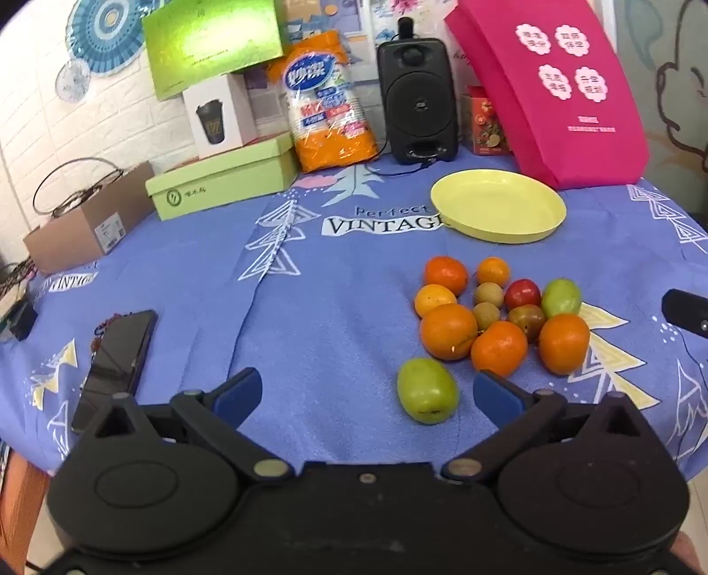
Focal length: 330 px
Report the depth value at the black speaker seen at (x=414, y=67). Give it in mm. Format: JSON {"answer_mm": 452}
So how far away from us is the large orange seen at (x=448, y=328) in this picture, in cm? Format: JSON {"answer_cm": 22.8}
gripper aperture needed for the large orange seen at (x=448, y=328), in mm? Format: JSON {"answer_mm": 42}
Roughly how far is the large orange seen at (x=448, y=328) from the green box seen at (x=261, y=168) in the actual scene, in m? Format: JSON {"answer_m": 0.439}
